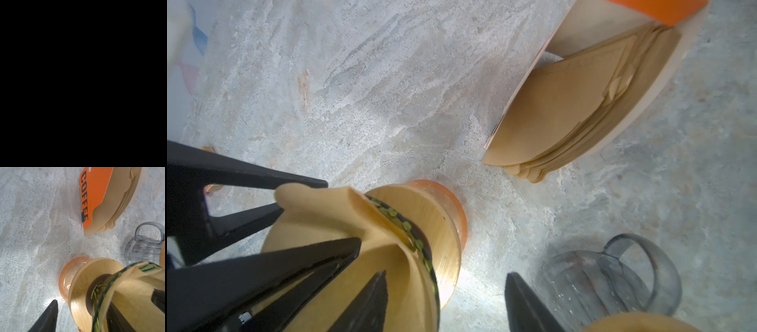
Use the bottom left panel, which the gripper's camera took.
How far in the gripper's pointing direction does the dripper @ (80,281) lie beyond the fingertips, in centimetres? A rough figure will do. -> 3 cm
